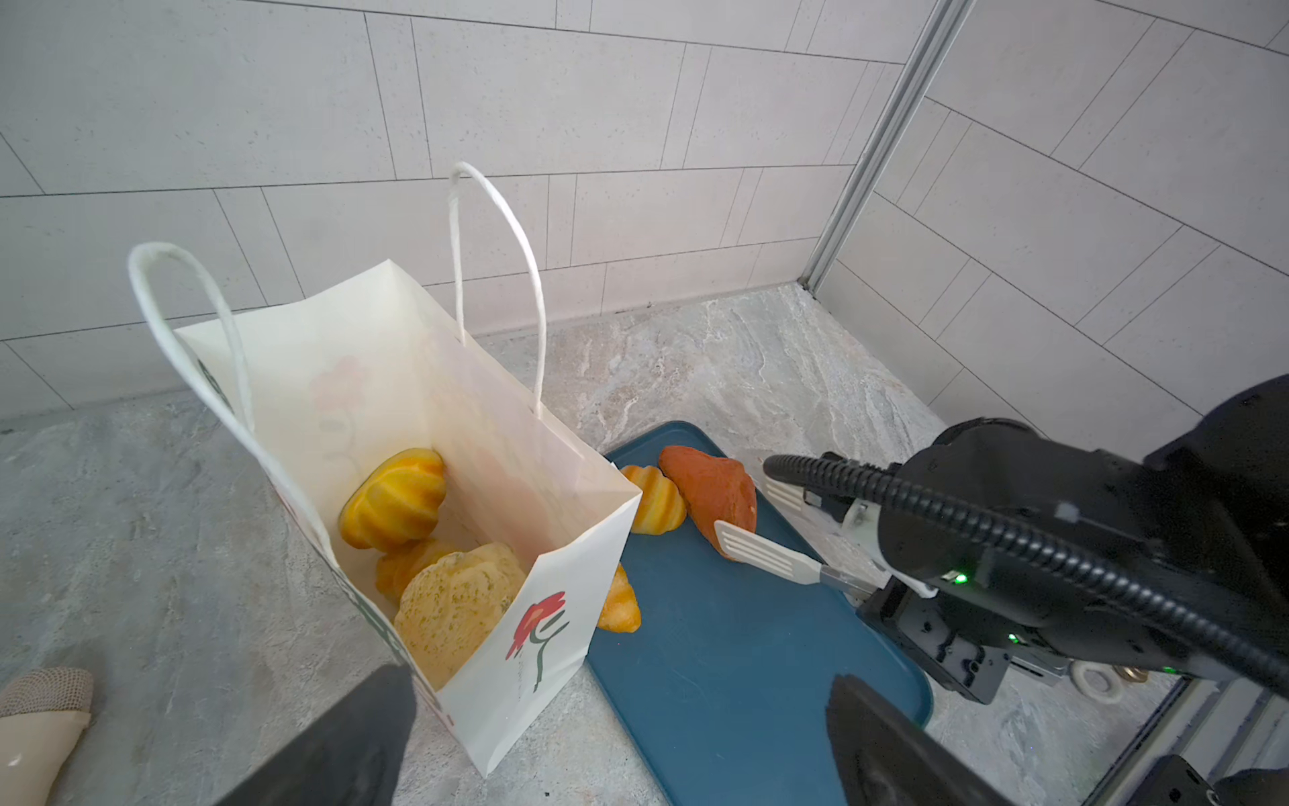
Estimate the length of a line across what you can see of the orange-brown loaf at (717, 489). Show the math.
True size ≈ 7.9 cm
Endpoints: (688, 508), (746, 472)
Size in pixels = sqrt((746 - 688)^2 + (508 - 472)^2) = 68 px
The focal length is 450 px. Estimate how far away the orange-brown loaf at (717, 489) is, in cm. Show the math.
Depth = focal length * true size / size in pixels = 450 * 7.9 / 68 = 52.3 cm
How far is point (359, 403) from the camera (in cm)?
31.1
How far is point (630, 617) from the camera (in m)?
0.401
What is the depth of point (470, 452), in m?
0.342
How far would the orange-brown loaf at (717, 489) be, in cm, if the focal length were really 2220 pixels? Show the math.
Depth = focal length * true size / size in pixels = 2220 * 7.9 / 68 = 257.9 cm
